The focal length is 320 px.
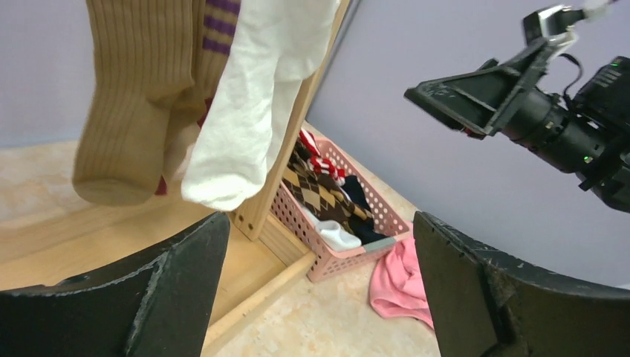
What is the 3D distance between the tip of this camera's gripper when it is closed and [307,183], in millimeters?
408

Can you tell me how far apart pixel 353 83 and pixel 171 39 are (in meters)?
0.724

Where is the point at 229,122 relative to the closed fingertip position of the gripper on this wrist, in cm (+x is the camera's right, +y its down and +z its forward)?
(-7.5, -6.6, 11.7)

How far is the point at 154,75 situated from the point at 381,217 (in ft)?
1.561

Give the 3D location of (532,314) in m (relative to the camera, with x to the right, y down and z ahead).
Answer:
(0.044, 0.028, 0.065)

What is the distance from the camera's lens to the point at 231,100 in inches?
10.11

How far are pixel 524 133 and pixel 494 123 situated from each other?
59mm

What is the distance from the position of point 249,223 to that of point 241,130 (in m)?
0.250

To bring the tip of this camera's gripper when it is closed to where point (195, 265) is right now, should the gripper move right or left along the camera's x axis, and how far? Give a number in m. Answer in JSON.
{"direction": "left", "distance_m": 0.043}

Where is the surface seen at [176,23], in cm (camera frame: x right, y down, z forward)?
(-11.8, -12.7, 26.1)

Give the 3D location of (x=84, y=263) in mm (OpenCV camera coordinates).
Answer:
(-279, 100, 375)

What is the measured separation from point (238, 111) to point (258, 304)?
0.236 metres

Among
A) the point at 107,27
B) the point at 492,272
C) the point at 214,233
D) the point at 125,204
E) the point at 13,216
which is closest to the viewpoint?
the point at 492,272

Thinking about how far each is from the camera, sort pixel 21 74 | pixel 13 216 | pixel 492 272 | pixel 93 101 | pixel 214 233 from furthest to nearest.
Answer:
pixel 21 74 > pixel 13 216 > pixel 93 101 > pixel 214 233 > pixel 492 272

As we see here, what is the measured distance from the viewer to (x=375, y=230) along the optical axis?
2.116 ft

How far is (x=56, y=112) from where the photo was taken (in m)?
0.500

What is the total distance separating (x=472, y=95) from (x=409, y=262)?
1.210ft

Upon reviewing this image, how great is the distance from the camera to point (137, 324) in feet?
0.253

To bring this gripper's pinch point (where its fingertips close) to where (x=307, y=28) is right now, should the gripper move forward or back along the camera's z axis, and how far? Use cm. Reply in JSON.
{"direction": "forward", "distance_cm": 10.7}

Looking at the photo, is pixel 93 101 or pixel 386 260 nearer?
pixel 93 101

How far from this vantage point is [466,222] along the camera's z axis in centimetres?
84.6

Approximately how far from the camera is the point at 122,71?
10.76 inches

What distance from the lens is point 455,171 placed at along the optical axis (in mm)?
832

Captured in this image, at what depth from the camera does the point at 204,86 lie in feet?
1.094

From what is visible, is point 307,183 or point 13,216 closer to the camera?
point 13,216

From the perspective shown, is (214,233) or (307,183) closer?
(214,233)

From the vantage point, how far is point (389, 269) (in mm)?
571
